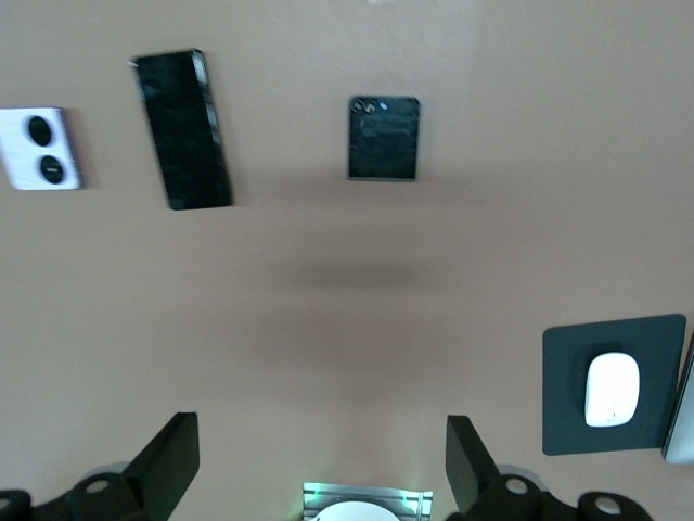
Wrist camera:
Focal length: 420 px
To line the gripper up with the long slim black phone located at (175,86), it should move 6.5 in to the left and 8.6 in up.
Lining the jaws up with the black flip phone located at (384,122) requires a translation of 1.7 in to the right and 7.2 in up.
In the gripper's forward direction, the gap from the tips to the black flip phone located at (384,122) measures 10.8 in.
